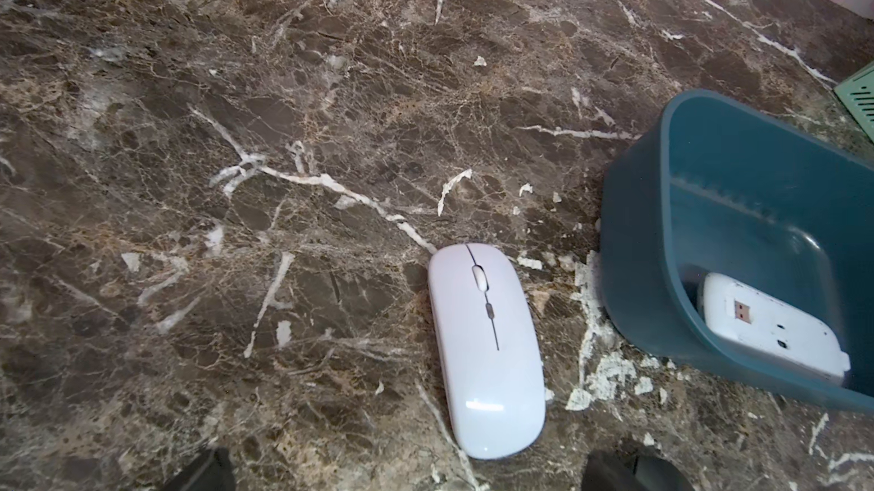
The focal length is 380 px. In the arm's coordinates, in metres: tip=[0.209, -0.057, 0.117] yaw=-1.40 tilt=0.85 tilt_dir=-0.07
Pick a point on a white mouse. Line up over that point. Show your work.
White mouse: pixel (488, 346)
Spot straight below the gripper: (348, 434)
Error right in the image: about 0.068 m
Error up in the image: about 0.040 m
Image right, in the arm's axes = (cos(yaw), sin(yaw)) = (cos(-1.40), sin(-1.40)) = (0.170, -0.985)
Image up, in the arm's axes = (-sin(yaw), cos(yaw)) = (0.985, 0.170)
Move = error right * image right + error up * image up = 0.068 * (0.170, -0.985) + 0.040 * (0.985, 0.170) = (0.051, -0.060) m
New position = tip + move = (0.209, -0.057) + (0.051, -0.060) = (0.260, -0.117) m
Length of the move = sqrt(0.051^2 + (-0.060)^2) = 0.079 m
Lined up to begin with (within 0.02 m)? 0.079 >= 0.02, so no
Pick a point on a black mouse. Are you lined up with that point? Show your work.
Black mouse: pixel (664, 482)
Spot straight below the gripper: (348, 434)
Error right in the image: about 0.174 m
Error up in the image: about -0.025 m
Image right, in the arm's axes = (cos(yaw), sin(yaw)) = (cos(-1.40), sin(-1.40)) = (0.170, -0.985)
Image up, in the arm's axes = (-sin(yaw), cos(yaw)) = (0.985, 0.170)
Move = error right * image right + error up * image up = 0.174 * (0.170, -0.985) + (-0.025) * (0.985, 0.170) = (0.005, -0.176) m
New position = tip + move = (0.209, -0.057) + (0.005, -0.176) = (0.214, -0.233) m
Length of the move = sqrt(0.005^2 + (-0.176)^2) = 0.176 m
Lined up (within 0.02 m)? 0.176 >= 0.02, so no
